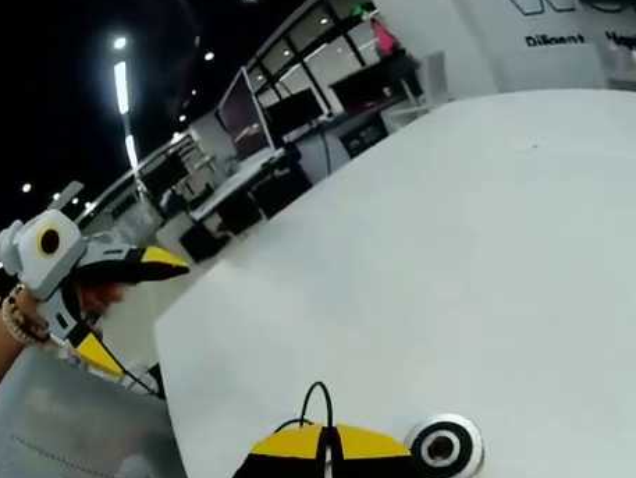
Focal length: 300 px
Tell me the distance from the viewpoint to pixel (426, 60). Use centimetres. 164.3 cm
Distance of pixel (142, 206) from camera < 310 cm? no
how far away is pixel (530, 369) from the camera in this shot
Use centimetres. 12.5 cm
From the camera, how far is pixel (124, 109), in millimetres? 2606 mm
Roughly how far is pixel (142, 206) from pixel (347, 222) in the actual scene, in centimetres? 509.8 cm
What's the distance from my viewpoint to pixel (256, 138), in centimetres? 72.2 cm
